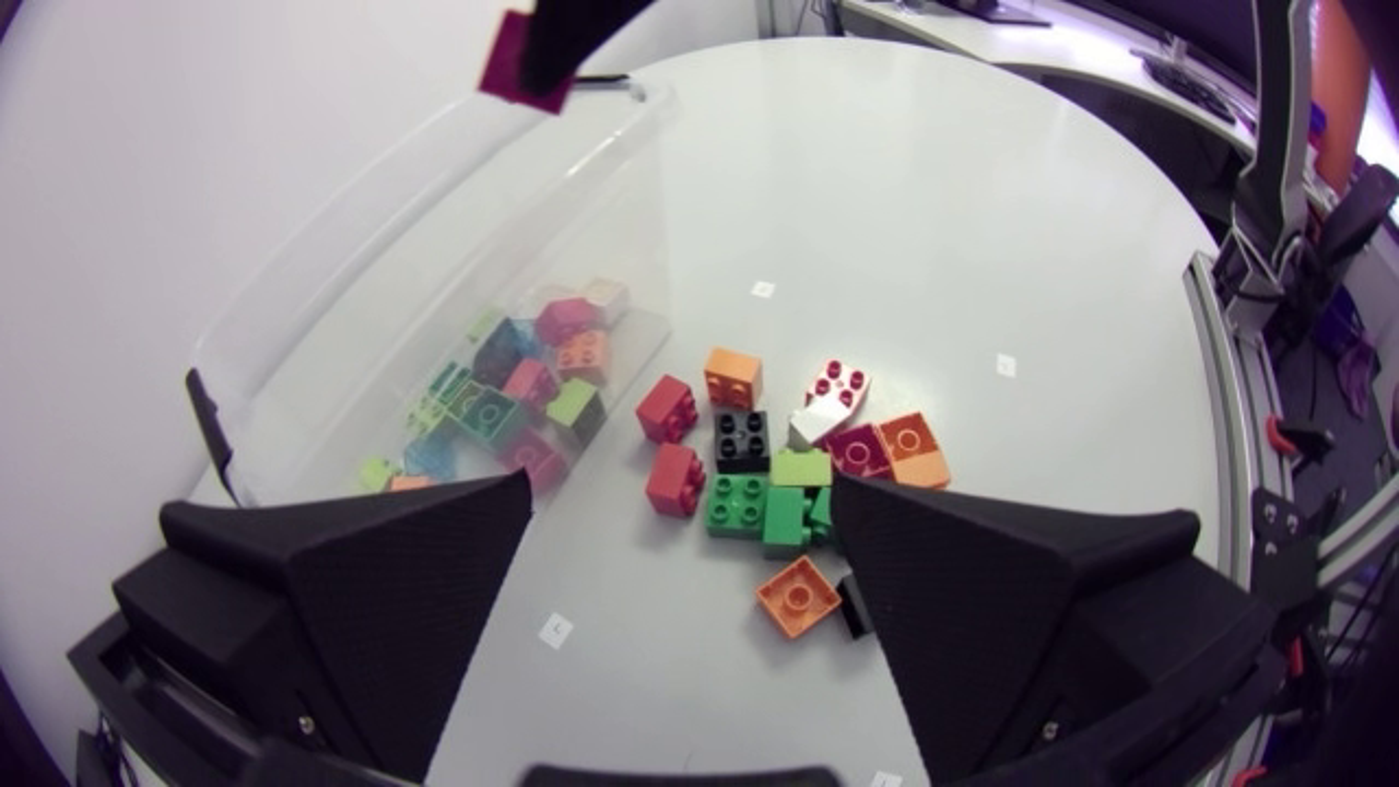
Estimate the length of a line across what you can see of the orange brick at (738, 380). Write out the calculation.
Actual size ≈ 3.5 cm
Endpoints: (703, 373), (759, 384)
Size in pixels = √((759 − 703)² + (384 − 373)²) = 57 px
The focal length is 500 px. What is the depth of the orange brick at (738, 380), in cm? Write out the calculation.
Depth = focal length × actual size / size in pixels = 500 × 3.5 / 57 = 30.7 cm
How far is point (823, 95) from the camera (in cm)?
60.2
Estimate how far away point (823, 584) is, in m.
0.220
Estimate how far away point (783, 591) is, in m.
0.230
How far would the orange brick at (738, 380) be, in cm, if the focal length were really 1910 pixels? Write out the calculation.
Depth = focal length × actual size / size in pixels = 1910 × 3.5 / 57 = 117.3 cm
